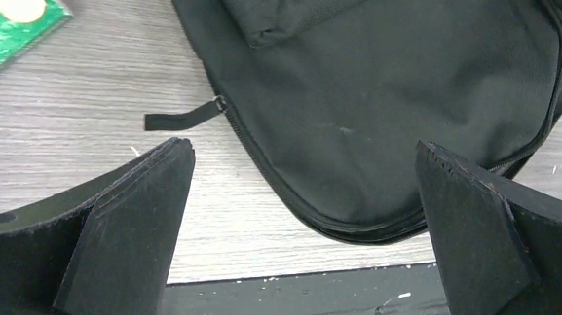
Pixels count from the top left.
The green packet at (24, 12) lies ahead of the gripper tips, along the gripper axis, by 11.1 cm.
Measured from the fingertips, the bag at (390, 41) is 18.6 cm away.
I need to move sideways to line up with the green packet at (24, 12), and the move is 17.3 cm left.
